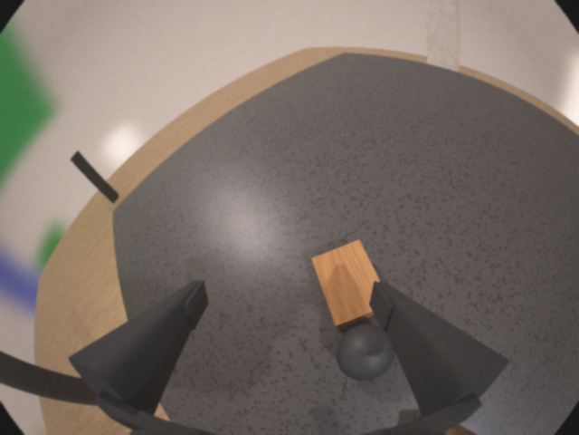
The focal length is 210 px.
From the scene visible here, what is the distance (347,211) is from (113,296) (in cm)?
205.4

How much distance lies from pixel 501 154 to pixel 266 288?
1.166 ft

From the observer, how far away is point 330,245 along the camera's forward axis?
19.1cm

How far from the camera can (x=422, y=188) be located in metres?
0.196

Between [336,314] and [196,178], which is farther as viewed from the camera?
[196,178]

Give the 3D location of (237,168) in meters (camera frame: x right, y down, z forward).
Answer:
(-0.077, -0.073, 0.303)

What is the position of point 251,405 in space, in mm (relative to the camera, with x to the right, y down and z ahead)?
(-30, 151, 122)

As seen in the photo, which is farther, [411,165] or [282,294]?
[411,165]

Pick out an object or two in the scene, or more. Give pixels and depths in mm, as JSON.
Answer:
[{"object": "ball", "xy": [365, 352], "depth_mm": 100}, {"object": "block", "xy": [346, 283], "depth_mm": 143}]

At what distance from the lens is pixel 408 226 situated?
17.8 cm

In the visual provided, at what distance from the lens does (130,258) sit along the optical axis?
261mm

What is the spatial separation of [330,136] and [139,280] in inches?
13.24

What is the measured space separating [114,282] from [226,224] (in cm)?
199.4

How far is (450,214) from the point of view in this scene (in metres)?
0.170

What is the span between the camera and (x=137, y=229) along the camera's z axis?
11.71 inches

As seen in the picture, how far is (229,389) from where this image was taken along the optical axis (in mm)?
134

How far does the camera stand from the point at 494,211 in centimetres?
15.2

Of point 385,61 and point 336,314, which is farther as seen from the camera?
point 385,61
